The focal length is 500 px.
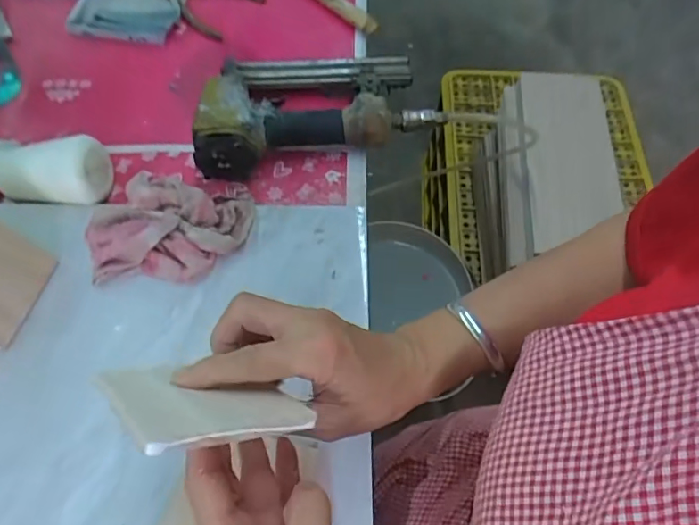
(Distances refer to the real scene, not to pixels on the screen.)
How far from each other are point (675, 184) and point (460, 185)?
2.282ft

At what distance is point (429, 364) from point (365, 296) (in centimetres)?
14.1

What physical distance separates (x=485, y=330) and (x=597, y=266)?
0.086 m

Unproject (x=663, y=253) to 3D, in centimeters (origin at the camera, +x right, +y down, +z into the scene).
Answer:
(18.2, -0.5, 29.1)

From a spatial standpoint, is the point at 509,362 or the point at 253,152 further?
the point at 253,152

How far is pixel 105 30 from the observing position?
643 mm

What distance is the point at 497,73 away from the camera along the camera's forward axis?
3.739 ft

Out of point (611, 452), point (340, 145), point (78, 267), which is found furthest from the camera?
point (340, 145)

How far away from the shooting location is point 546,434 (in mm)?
206

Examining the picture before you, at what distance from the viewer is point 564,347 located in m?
0.224

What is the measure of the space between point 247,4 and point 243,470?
60.1 cm

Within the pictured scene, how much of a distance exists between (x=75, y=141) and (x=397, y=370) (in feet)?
1.238

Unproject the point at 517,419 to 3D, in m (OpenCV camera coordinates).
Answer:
(0.074, 0.069, 0.222)

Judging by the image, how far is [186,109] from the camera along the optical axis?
56.7 cm

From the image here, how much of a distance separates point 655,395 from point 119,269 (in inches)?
16.28

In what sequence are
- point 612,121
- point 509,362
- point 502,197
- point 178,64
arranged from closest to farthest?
point 509,362, point 178,64, point 502,197, point 612,121

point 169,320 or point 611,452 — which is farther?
point 169,320

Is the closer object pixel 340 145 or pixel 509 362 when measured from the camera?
pixel 509 362

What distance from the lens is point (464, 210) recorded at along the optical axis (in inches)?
38.16

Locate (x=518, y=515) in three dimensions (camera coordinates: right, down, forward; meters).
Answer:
(0.067, 0.100, 0.198)

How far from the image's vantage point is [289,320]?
300 mm

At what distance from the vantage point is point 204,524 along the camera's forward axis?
24.8 cm

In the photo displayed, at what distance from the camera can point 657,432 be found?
17.1 centimetres
